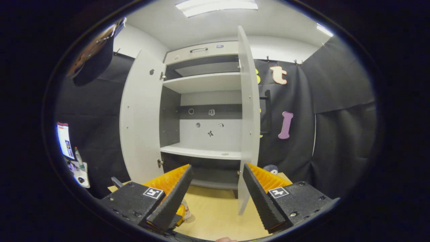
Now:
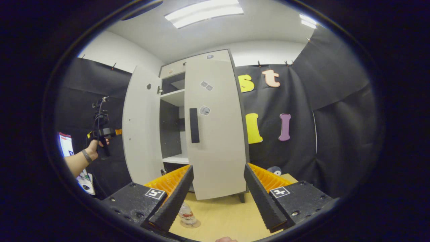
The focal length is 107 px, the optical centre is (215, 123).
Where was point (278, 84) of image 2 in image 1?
[285, 81]
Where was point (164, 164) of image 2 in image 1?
[162, 153]
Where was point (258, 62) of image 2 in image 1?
[267, 57]
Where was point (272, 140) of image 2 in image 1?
[272, 137]
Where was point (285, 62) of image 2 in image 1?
[295, 61]
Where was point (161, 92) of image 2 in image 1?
[164, 78]
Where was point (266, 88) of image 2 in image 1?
[272, 84]
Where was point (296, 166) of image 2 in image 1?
[291, 166]
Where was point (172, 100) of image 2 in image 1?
[174, 87]
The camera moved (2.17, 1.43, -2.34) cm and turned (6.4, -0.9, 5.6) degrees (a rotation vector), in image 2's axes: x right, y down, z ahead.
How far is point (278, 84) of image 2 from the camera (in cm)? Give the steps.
Same point in image 1: (285, 81)
Lens distortion: too large to triangulate
Depth by eye ≈ 97.4 cm
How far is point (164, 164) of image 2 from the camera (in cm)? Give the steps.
Same point in image 1: (162, 153)
Lens distortion: too large to triangulate
Depth by eye ≈ 58.1 cm
